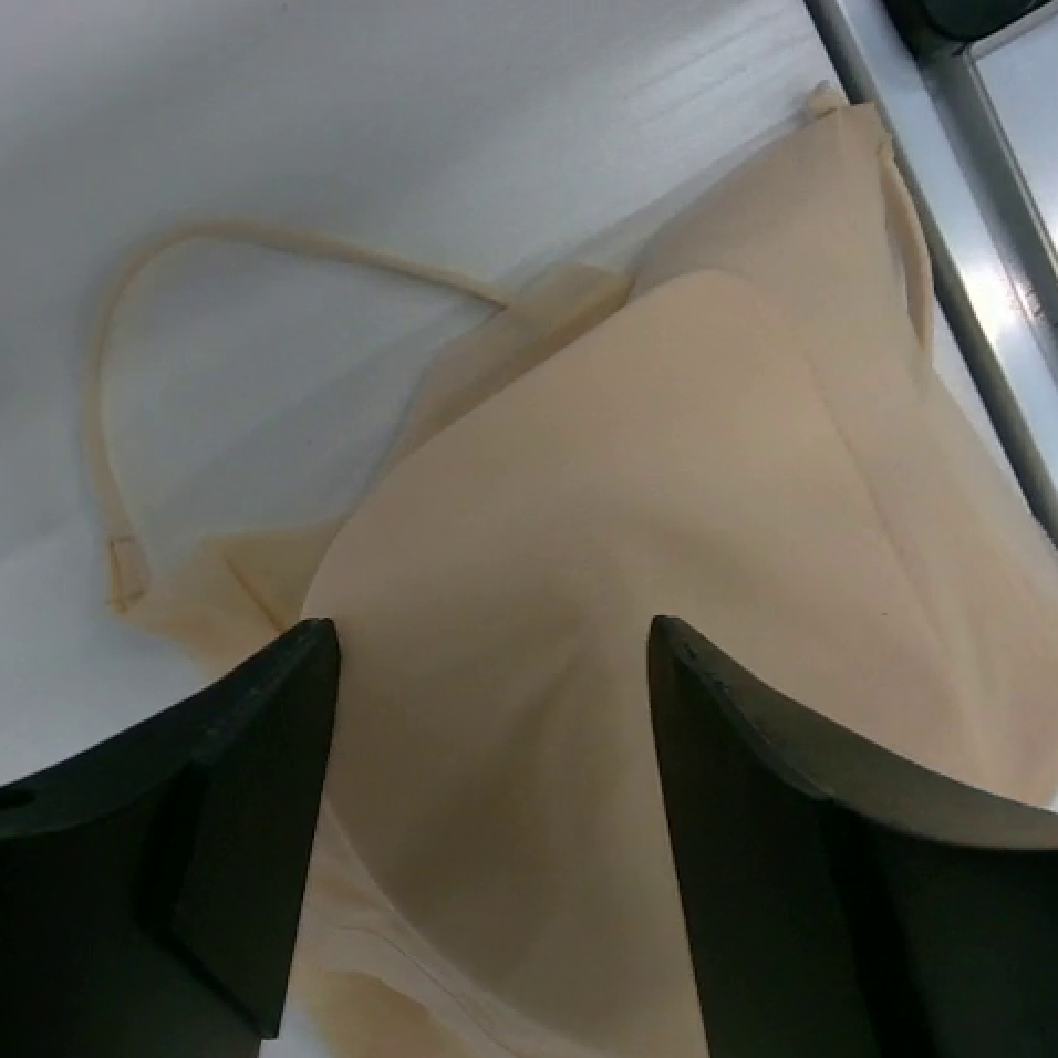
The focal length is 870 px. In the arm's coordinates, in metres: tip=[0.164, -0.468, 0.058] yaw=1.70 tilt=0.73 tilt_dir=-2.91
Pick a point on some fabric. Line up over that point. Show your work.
Fabric: at (735, 454)
Spot straight below the gripper: (492, 639)
Gap right in the image ≈ 0.043 m
Gap up in the image ≈ 0.032 m
Image right, in the arm's axes = (cos(yaw), sin(yaw)) = (cos(1.70), sin(1.70)) = (-0.129, 0.992)
Image up, in the arm's axes = (-sin(yaw), cos(yaw)) = (-0.992, -0.129)
Move = gap right * image right + gap up * image up = 0.043 * (-0.129, 0.992) + 0.032 * (-0.992, -0.129) = (-0.037, 0.039) m
Target = tip + move = (0.164, -0.468) + (-0.037, 0.039) = (0.127, -0.429) m
Distance to move = sqrt((-0.037)^2 + 0.039^2) = 0.054 m
Lined up already (within 0.02 m)? 0.054 >= 0.02, so no
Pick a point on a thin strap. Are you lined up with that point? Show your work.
Thin strap: at (127, 554)
Spot straight below the gripper: (492, 639)
Gap right in the image ≈ -0.085 m
Gap up in the image ≈ 0.008 m
Image right, in the arm's axes = (cos(yaw), sin(yaw)) = (cos(1.70), sin(1.70)) = (-0.129, 0.992)
Image up, in the arm's axes = (-sin(yaw), cos(yaw)) = (-0.992, -0.129)
Move = gap right * image right + gap up * image up = -0.085 * (-0.129, 0.992) + 0.008 * (-0.992, -0.129) = (0.003, -0.085) m
Target = tip + move = (0.164, -0.468) + (0.003, -0.085) = (0.167, -0.553) m
Distance to move = sqrt(0.003^2 + (-0.085)^2) = 0.085 m
Lined up (within 0.02 m)? 0.085 >= 0.02, so no
